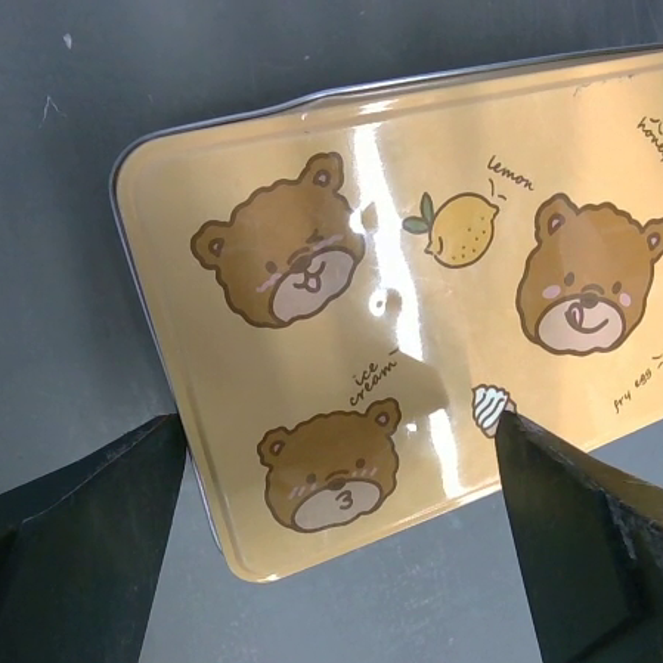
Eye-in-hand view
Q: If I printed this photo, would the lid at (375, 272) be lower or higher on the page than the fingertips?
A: higher
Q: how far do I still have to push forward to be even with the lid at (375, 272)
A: 1.2in
